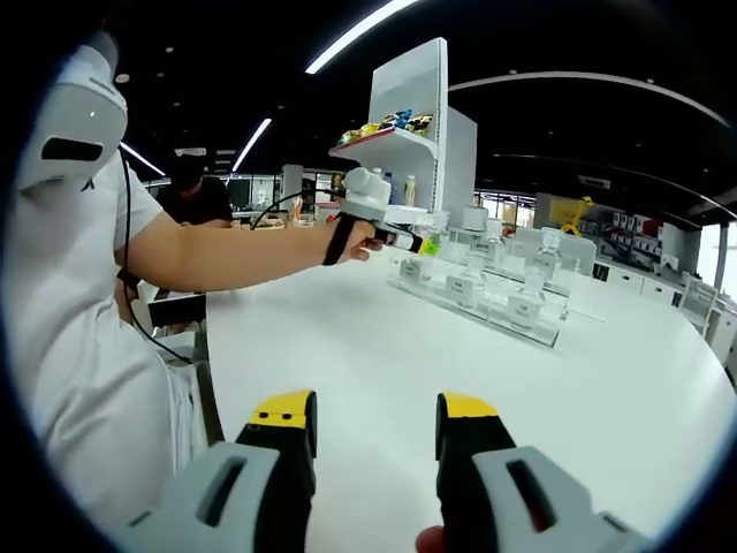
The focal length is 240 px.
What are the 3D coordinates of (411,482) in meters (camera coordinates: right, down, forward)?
(0.020, 0.125, 0.109)

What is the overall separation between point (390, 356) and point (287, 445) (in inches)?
7.73

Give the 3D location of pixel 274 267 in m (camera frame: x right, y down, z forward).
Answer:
(-0.155, -0.015, 0.336)

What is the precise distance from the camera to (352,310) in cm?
35.8

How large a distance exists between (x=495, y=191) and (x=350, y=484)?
239.20 inches

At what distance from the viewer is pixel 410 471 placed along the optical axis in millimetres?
117

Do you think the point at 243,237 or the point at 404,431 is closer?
the point at 404,431

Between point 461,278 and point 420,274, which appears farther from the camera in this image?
point 420,274

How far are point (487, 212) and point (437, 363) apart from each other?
110.51 inches

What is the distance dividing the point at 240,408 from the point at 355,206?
304 millimetres

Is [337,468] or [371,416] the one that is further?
[371,416]

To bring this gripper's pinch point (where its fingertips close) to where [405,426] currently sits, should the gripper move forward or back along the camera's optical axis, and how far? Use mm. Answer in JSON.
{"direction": "forward", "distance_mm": 29}

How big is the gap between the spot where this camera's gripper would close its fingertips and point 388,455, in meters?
0.063

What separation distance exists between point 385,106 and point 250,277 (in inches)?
63.85

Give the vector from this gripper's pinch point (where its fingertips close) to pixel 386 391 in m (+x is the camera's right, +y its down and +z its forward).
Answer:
(-0.005, 0.043, 0.068)

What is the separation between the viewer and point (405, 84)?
1207 mm

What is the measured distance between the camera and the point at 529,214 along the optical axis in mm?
4568

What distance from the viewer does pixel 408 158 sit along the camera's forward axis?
1262 millimetres

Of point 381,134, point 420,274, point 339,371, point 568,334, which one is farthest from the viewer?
point 381,134

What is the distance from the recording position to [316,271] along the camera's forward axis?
0.546 m

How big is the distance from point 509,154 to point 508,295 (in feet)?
17.201

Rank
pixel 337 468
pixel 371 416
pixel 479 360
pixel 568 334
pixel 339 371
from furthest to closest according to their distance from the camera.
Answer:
pixel 568 334, pixel 479 360, pixel 339 371, pixel 371 416, pixel 337 468

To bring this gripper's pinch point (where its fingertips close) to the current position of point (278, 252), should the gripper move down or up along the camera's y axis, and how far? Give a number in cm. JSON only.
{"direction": "up", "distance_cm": 9.2}

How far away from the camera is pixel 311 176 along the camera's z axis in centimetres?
598.8

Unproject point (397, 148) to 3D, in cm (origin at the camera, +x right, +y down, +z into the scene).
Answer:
(9.9, -69.1, 115.7)

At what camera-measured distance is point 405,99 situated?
1.233 m

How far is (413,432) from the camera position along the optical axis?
15.1cm
